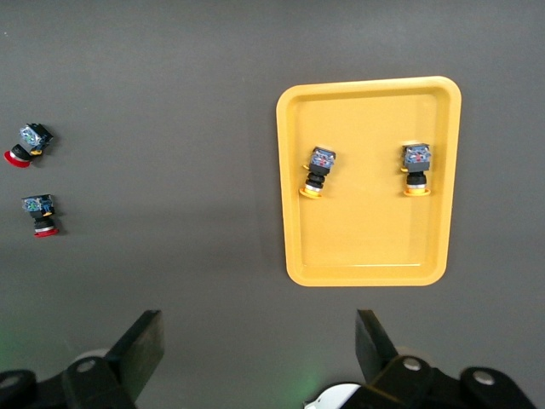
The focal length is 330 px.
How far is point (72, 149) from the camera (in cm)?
58.5
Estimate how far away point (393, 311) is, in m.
0.609
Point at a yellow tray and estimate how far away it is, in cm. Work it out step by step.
Location: (366, 234)
Opposite edges: (368, 81), (371, 284)
Size in pixels = sqrt((371 - 368)^2 + (284 - 81)^2) = 203 px
True size ≈ 33.2 cm
Distance = focal length * true size / size in pixels = 330 * 33.2 / 203 = 54.0 cm
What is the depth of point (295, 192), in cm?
55.2
